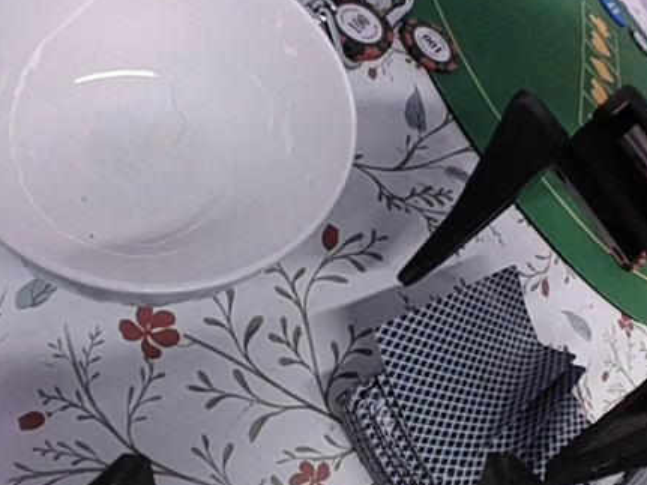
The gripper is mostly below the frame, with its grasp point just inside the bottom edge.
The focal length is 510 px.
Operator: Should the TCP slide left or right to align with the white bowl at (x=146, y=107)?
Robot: left
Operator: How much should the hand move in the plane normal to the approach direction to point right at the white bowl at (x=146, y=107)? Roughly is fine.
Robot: 6 centimeters to the left / 5 centimeters up
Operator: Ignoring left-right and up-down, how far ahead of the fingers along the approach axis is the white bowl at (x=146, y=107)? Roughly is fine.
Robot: 12 centimeters
